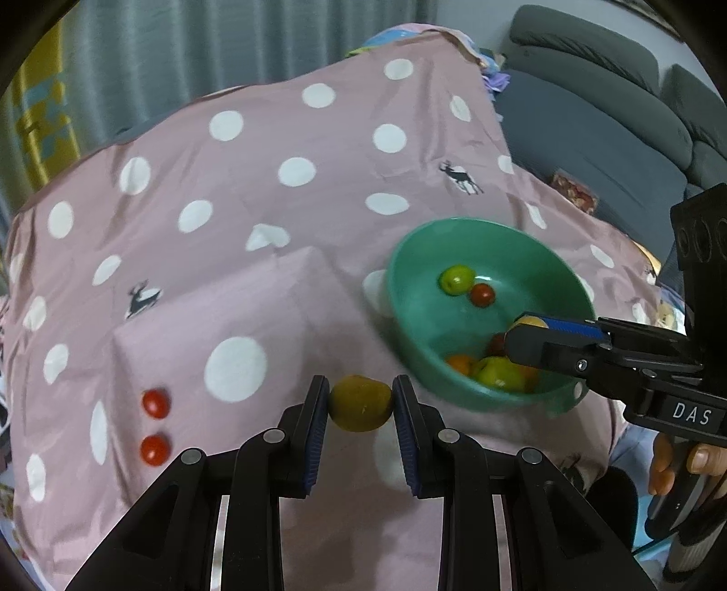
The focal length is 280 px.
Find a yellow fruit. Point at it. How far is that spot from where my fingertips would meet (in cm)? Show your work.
Where the fingertips would meet: at (360, 383), depth: about 13.1 cm
Yellow fruit: at (359, 403), depth: about 10.6 cm
Ahead = object depth - fingertip depth = 10.6 - 13.1 = -2.5 cm
Right of the fingertips: about 0.0 cm
Down from the fingertips: about 0.2 cm
Straight-line distance = sqrt(ahead^2 + right^2 + down^2) = sqrt((-2.5)^2 + 0.0^2 + 0.2^2) = 2.5 cm
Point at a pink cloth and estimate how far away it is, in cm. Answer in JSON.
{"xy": [238, 232], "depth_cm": 38.0}
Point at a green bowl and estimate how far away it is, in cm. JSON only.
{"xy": [437, 325], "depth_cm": 28.3}
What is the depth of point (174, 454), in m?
0.194
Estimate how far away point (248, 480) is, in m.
0.058
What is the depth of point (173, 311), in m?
0.266
